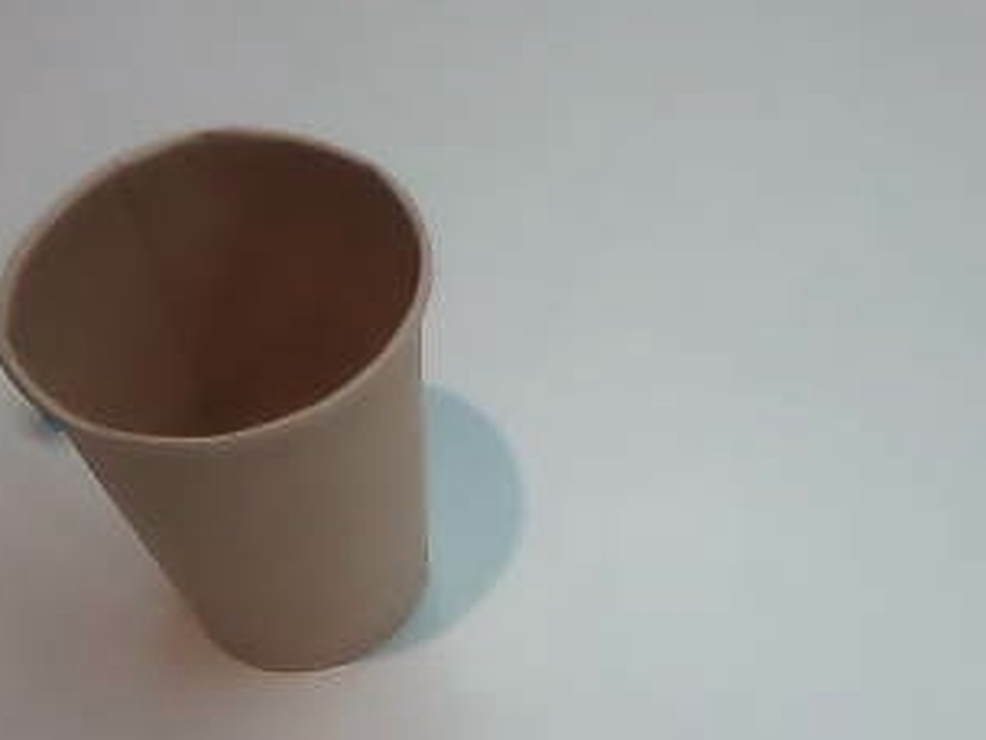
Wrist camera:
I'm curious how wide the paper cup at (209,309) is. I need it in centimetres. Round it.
7 centimetres
